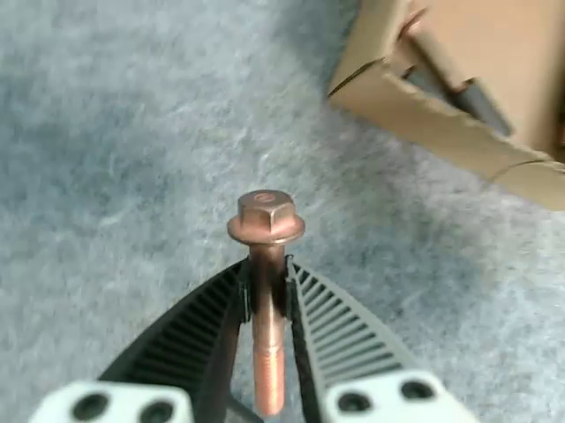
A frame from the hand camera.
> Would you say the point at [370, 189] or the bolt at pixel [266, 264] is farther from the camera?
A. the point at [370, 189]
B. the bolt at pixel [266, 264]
A.
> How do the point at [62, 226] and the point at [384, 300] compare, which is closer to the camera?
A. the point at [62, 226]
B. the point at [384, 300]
A.
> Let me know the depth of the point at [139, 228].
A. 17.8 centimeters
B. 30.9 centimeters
A.
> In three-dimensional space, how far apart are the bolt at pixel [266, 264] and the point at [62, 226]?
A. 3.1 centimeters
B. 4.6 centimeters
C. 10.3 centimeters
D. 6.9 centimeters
C.
